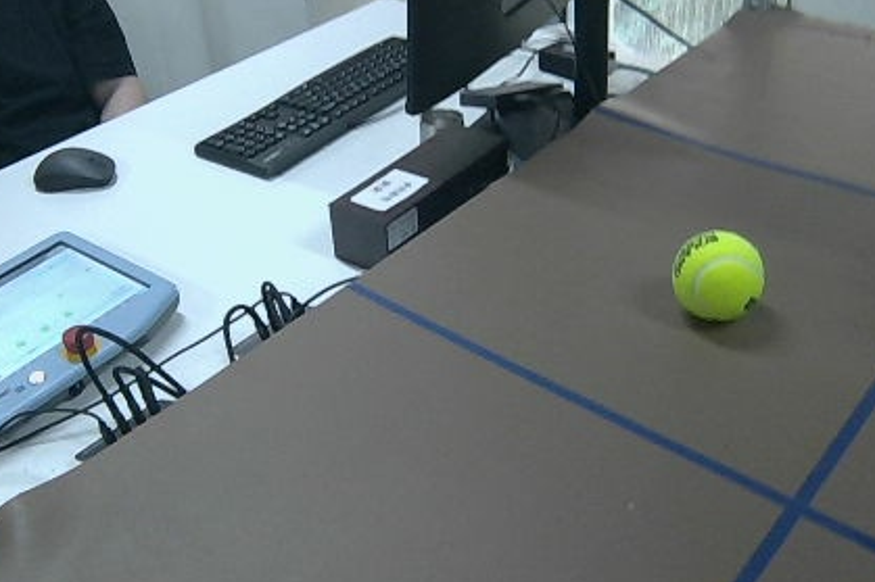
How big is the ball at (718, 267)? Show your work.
Physical size ≈ 6.9 cm
Edges: (718, 230), (718, 320)
Apparent size = 320 − 230 = 90 px
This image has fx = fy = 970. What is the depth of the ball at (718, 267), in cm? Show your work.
Distance = focal length × physical size ÷ apparent size = 970 × 6.9 ÷ 90 = 74.4 cm
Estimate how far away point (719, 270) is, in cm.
73.1
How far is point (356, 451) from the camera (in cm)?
68.0
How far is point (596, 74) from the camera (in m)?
1.186
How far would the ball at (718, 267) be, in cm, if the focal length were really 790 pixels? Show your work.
Distance = focal length × physical size ÷ apparent size = 790 × 6.9 ÷ 90 = 60.6 cm
